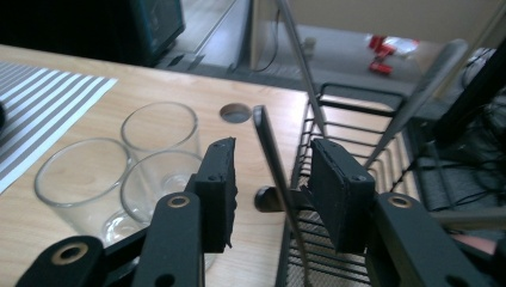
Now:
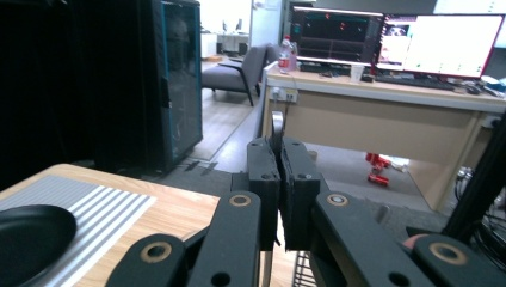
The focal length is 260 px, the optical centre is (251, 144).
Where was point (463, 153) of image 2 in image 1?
[485, 31]
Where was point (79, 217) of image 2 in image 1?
[15, 105]
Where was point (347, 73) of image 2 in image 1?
out of view
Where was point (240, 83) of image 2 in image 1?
out of view
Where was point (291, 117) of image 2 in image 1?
out of view
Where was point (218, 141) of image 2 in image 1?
[204, 32]
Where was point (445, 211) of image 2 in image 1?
[448, 98]
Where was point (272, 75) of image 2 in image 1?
out of view
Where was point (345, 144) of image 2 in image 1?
[350, 25]
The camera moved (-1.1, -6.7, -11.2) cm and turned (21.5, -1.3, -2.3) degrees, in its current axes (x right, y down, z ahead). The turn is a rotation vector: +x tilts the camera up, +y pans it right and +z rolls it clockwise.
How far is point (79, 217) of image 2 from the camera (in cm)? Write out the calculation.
Match in image 1: (15, 105)
Lens distortion: small
With the camera's turn undone = (15, 105) rotated by (-21.5, 1.3, 2.3) degrees = (23, 194)
Shift in x = 23 - 79 = -56 px
Pixels from centre = 23 - 251 = -228 px
Depth = (focal length × move right - pixels from centre × move ahead) / shift = (260 × (-1.1) - (-228) × (-11.2)) / (-56) = (-286 - 2553.6) / (-56) = -2839.6 / (-56) = 50.7 cm
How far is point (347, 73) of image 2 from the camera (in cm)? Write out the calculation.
Match in image 1: out of view, so can't triangulate
Estimated depth ≈ 171.5 cm
